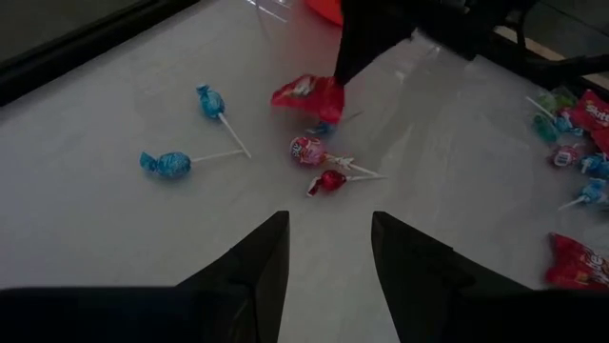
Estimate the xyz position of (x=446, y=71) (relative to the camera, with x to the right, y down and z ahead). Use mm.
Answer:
(215, -157, 469)

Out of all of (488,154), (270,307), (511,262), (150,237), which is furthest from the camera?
(488,154)

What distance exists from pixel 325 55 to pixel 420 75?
142mm

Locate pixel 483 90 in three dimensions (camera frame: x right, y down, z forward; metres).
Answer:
(0.270, -0.127, 0.467)

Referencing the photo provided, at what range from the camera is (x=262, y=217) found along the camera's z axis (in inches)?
10.02

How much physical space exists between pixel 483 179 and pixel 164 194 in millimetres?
335

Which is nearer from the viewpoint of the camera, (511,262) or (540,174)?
(511,262)

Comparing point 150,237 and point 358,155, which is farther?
point 358,155

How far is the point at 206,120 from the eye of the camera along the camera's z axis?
295 mm

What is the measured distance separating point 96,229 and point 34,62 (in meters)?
0.17

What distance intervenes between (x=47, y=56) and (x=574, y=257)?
0.52 metres

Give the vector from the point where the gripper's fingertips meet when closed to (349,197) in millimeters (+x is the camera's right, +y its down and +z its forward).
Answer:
(30, 3, 179)

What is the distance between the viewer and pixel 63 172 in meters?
0.23

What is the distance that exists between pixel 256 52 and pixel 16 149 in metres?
0.25

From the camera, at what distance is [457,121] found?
40.2cm

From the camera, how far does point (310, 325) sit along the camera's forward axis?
0.22 m

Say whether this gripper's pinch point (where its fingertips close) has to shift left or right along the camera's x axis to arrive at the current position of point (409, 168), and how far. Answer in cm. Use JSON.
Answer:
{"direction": "right", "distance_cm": 10.0}

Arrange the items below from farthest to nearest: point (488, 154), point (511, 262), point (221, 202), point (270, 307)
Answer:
1. point (488, 154)
2. point (511, 262)
3. point (221, 202)
4. point (270, 307)

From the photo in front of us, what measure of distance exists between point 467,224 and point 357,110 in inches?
6.73

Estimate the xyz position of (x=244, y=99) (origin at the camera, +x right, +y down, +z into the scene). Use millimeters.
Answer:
(-66, -79, 324)

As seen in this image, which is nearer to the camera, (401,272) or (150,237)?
(401,272)

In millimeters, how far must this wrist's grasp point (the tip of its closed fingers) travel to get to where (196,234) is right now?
157

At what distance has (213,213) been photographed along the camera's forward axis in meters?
0.24

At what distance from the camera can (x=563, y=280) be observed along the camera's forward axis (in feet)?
0.93

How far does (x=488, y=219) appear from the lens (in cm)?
31.8

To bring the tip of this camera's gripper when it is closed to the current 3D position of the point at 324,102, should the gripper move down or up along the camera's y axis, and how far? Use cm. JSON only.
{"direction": "up", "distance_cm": 8.8}

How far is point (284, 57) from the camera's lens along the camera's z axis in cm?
38.2
